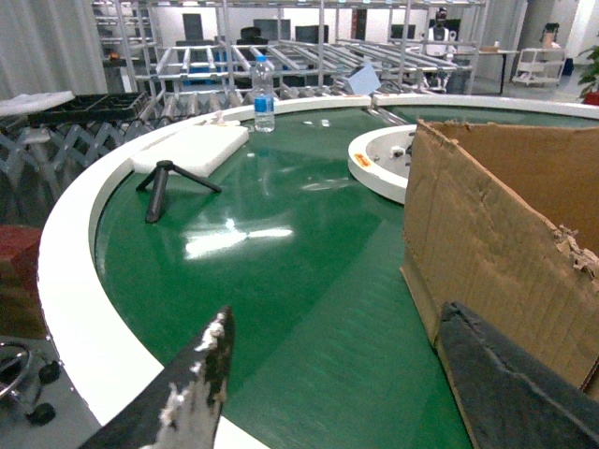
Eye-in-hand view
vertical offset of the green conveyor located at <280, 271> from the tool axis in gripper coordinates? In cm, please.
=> Move 23.9 cm down.
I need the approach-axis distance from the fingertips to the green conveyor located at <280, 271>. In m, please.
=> Still 0.343 m.
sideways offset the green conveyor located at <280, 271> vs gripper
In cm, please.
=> Estimate: 4.5 cm to the left.
